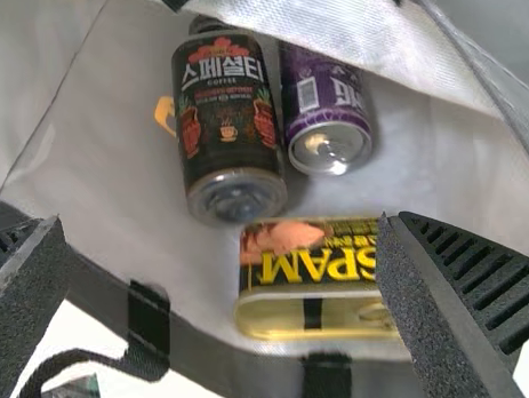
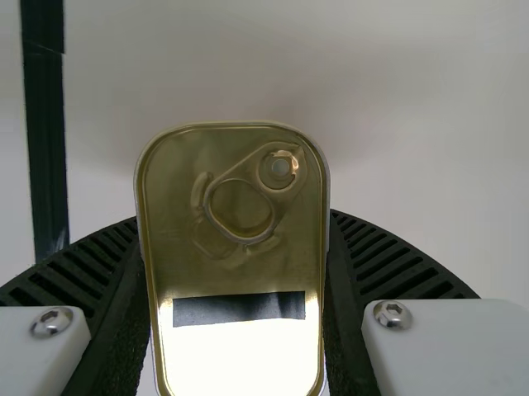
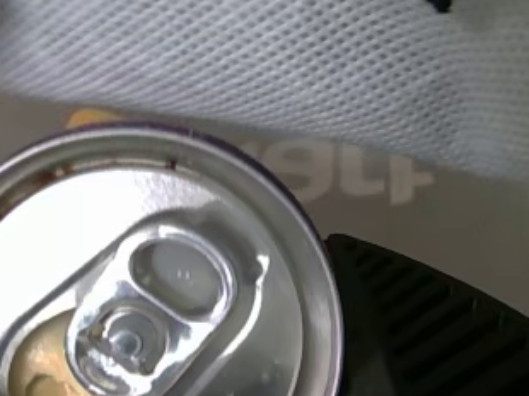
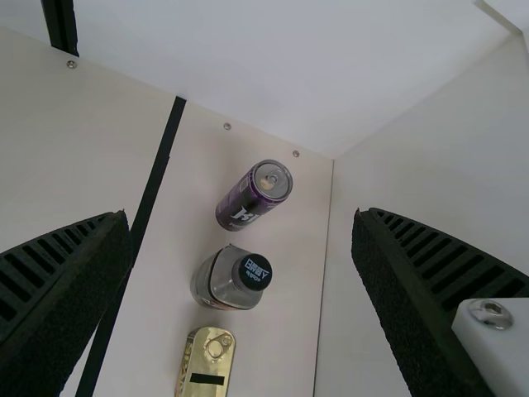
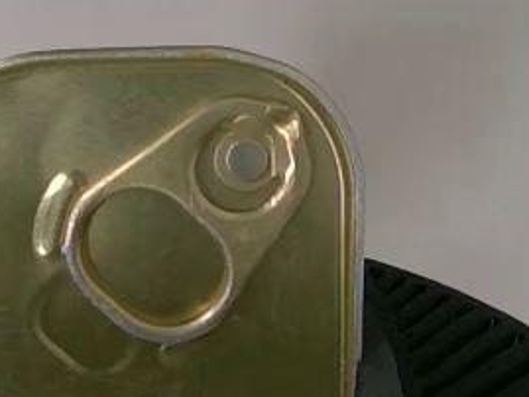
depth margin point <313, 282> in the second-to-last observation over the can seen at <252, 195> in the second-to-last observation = 154 millimeters.
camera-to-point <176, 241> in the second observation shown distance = 90 millimeters.
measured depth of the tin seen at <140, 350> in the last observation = 91 millimeters.
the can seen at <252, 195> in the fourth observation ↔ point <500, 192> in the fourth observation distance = 259 millimeters.
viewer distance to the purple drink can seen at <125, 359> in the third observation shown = 82 millimeters.
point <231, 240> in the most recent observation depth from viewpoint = 91 millimeters.
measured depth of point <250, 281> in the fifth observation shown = 92 millimeters.
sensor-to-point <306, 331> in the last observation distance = 94 millimeters.
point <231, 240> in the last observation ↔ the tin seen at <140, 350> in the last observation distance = 17 millimeters.
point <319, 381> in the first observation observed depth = 242 millimeters.
